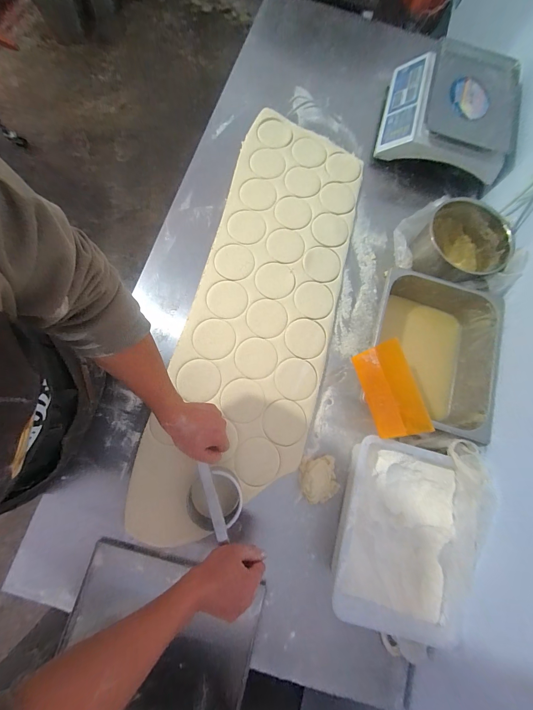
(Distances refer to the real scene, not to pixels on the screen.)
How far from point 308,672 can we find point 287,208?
100.5 cm

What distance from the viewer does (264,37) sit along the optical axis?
858 mm

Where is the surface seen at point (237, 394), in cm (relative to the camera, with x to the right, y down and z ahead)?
(-6.7, 8.7, 63.5)

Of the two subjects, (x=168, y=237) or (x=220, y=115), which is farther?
(x=220, y=115)

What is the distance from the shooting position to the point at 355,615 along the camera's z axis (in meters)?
0.51

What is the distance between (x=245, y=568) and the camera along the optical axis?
1.558ft

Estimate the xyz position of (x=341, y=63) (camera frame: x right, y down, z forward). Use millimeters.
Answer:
(236, -930, 870)

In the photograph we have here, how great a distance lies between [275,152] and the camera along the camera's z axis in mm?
759

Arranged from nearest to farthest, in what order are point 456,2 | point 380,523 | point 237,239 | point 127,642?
point 127,642, point 380,523, point 237,239, point 456,2

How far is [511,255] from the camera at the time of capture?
0.62 m

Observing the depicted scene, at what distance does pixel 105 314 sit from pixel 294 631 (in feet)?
2.24

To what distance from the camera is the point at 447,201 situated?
2.216ft

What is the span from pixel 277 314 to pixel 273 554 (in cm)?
51.6

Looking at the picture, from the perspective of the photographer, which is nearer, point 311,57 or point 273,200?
point 273,200

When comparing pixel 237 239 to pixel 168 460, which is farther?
pixel 237 239

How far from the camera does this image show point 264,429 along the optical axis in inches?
24.68

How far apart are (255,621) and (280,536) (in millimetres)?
152

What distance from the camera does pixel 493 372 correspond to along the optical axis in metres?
0.60

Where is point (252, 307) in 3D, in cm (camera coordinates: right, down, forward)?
(-3.5, -11.7, 67.7)

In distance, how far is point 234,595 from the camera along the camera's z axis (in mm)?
448

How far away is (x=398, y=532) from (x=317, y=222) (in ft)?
2.40

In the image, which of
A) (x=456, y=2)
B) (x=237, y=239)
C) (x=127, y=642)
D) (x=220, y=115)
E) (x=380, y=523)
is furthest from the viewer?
(x=456, y=2)

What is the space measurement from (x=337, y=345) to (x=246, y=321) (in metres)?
0.23
